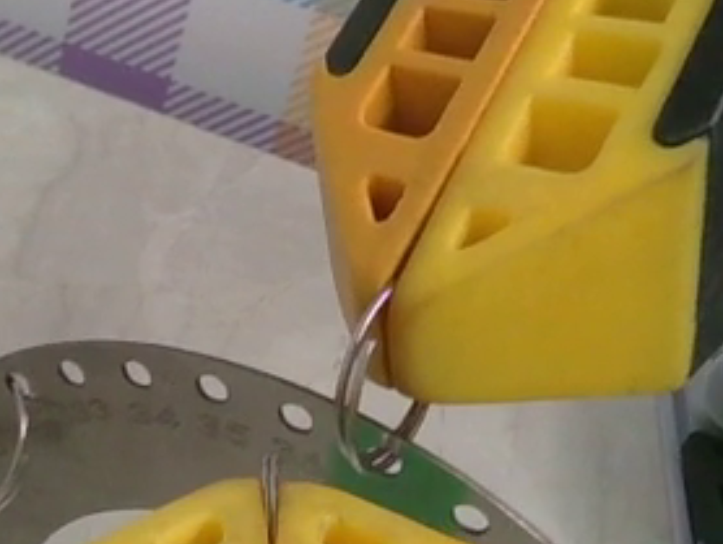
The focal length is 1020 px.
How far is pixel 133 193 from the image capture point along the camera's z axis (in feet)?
1.922

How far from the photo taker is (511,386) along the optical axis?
119 mm

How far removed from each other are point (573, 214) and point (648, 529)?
16.72 inches

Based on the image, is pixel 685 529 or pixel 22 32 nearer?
pixel 685 529

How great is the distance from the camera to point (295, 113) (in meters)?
0.747

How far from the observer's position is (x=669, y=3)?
0.408 ft

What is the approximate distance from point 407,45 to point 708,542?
418 mm

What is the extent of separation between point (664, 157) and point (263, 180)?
0.543 m

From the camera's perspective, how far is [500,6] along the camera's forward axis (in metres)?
0.128

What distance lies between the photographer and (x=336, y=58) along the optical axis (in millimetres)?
132

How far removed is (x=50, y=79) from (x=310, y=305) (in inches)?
10.15

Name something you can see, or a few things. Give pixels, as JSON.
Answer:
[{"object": "keyring", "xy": [22, 441]}]

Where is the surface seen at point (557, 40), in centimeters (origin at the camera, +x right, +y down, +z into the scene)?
(2.3, -2.8, 12.3)

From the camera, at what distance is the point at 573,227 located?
0.360ft

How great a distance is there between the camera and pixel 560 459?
520 mm

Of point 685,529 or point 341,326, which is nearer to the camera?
point 685,529

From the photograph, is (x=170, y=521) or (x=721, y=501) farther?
(x=721, y=501)

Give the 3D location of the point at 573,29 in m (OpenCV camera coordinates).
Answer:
(0.025, -0.029, 0.124)
